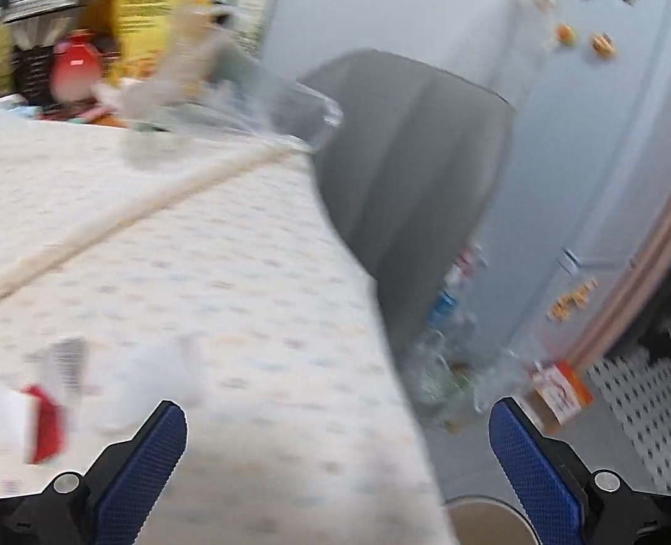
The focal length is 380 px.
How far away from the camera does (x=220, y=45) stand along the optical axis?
0.981 feet

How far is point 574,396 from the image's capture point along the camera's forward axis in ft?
3.67

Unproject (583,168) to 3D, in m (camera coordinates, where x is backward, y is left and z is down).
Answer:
(-0.795, -0.622, -0.271)

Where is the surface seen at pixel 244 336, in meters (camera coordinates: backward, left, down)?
(-0.242, 0.060, 0.041)

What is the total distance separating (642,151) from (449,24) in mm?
623

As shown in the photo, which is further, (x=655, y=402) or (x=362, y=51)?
(x=655, y=402)

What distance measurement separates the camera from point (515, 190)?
101.4 centimetres

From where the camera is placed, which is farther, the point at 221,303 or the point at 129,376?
the point at 221,303

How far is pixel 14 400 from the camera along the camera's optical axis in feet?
0.42

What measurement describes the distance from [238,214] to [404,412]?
0.778 feet

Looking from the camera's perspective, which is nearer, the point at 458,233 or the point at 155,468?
the point at 155,468

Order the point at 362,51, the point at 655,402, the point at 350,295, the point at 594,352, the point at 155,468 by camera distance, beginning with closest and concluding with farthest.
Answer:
the point at 155,468 < the point at 350,295 < the point at 362,51 < the point at 594,352 < the point at 655,402

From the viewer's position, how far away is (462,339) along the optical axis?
1.17 m

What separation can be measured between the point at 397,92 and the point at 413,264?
1.126 feet

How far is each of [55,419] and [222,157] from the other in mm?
328

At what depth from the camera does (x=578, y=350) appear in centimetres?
123.1

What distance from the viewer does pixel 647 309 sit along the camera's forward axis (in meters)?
1.31

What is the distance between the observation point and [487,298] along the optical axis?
115.0cm

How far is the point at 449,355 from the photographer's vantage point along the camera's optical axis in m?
1.13

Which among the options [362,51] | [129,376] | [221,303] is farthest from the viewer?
[362,51]

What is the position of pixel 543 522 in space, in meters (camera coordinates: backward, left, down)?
(-0.065, -0.049, 0.058)

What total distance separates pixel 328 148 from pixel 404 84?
201 mm

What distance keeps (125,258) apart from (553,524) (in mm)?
310
